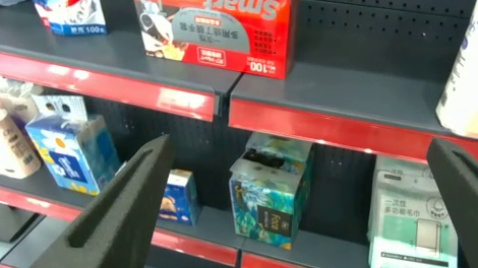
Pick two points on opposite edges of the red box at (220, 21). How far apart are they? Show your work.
Real size ≈ 22.9 cm
Opposite edges: (137, 13), (294, 30)
Apparent size = √((294 − 137)² + (30 − 13)²) = 158 px
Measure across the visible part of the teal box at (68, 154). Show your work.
Real size ≈ 14.9 cm
Opposite edges: (47, 166), (108, 135)
Apparent size = √((108 − 47)² + (166 − 135)²) = 68 px
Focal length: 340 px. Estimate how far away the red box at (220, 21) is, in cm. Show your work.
Distance = focal length × real size ÷ apparent size = 340 × 22.9 ÷ 158 = 49.3 cm
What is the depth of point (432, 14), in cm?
57.9
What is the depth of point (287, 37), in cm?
45.6
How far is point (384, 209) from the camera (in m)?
0.687
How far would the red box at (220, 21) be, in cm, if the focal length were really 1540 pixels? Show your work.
Distance = focal length × real size ÷ apparent size = 1540 × 22.9 ÷ 158 = 223.2 cm
